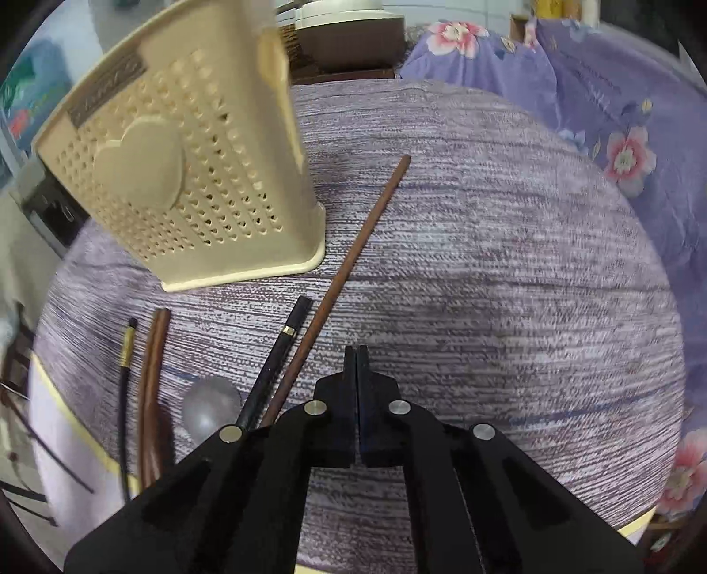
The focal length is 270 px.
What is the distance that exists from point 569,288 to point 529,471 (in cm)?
13.0

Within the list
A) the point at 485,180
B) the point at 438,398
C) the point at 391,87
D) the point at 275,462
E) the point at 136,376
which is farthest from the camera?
the point at 391,87

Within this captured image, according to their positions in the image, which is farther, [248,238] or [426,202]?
[426,202]

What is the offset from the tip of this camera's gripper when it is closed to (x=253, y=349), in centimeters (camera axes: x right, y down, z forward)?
(-5.7, -0.1, 1.2)

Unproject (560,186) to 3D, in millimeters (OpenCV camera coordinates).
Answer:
(182, -87, 177)

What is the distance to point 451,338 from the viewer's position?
0.128m

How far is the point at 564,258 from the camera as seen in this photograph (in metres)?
0.140

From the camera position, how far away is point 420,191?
19.0 centimetres

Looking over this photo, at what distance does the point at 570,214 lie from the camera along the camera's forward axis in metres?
0.159

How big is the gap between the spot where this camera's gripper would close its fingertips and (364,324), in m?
0.020

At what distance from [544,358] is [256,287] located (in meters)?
0.172

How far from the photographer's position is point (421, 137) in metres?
0.233

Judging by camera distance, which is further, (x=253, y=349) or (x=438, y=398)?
(x=253, y=349)

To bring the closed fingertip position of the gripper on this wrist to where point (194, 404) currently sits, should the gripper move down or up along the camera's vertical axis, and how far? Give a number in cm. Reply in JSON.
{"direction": "down", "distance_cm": 3.2}

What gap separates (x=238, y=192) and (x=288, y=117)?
4.8cm

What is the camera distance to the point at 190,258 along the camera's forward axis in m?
0.148

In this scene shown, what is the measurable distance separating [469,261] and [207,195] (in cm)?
14.7

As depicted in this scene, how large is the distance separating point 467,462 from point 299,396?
86mm

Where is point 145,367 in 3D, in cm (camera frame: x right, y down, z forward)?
(-14.0, 5.5, 13.5)

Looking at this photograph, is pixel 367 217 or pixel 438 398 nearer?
pixel 438 398

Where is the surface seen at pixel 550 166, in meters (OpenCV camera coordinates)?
(0.188, -0.114, 0.191)

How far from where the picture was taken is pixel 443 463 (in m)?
0.054

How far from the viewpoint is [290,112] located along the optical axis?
11.8 cm

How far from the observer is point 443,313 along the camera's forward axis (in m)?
0.136

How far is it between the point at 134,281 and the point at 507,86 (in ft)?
2.291

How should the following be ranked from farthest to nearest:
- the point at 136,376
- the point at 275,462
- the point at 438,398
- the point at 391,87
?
the point at 391,87 → the point at 136,376 → the point at 438,398 → the point at 275,462

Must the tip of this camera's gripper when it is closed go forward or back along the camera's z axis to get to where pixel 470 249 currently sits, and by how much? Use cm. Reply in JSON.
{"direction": "forward", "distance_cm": 2.7}
